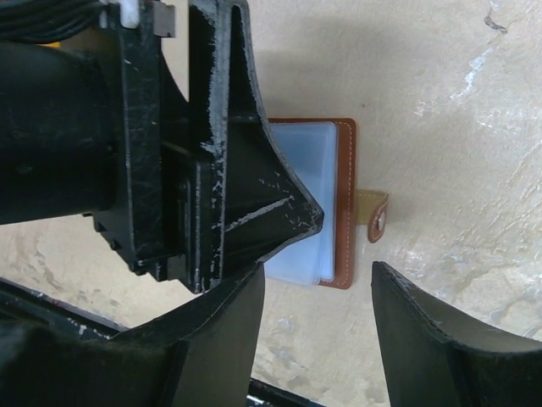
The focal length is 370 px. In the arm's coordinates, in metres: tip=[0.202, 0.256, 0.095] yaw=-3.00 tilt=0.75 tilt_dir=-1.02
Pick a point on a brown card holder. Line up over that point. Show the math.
Brown card holder: at (362, 203)
Spot straight below the gripper: (364, 234)
Offset right in the picture ≈ -0.001 m
Offset up in the picture ≈ 0.019 m
Picture right, in the arm's axes = (cos(yaw), sin(yaw)) = (cos(-3.00), sin(-3.00)) = (-0.990, -0.141)
Picture up, in the arm's axes = (-sin(yaw), cos(yaw)) = (0.141, -0.990)
Move = offset right × picture right + offset up × picture up = -0.001 × (-0.990, -0.141) + 0.019 × (0.141, -0.990) = (0.004, -0.019) m
Target = tip + move = (0.202, 0.256) + (0.004, -0.019) = (0.206, 0.237) m
Length of the move = √(0.004² + (-0.019)²) = 0.019 m
Already lined up (within 0.02 m)? 0.019 < 0.02, so yes
